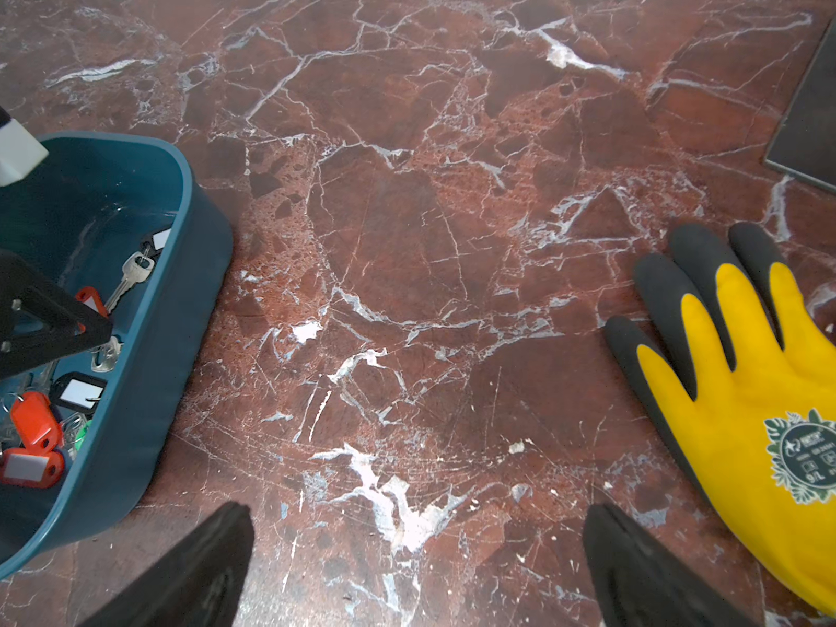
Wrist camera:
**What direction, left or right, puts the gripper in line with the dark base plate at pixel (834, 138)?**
Right

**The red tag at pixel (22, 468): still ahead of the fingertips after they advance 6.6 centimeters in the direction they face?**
Yes

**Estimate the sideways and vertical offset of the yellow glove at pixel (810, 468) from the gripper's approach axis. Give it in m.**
0.187 meters to the right, 0.048 meters down

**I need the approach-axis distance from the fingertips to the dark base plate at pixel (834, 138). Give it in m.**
0.203 meters

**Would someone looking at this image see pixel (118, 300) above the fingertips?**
Yes

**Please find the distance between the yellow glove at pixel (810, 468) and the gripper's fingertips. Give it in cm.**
20.2 centimeters

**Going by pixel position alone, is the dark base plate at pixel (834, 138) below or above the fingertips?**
Above

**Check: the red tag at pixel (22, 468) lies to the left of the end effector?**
Yes

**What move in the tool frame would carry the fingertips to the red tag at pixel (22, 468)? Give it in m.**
0.272 meters to the left, 0.107 meters down, 0.107 meters forward

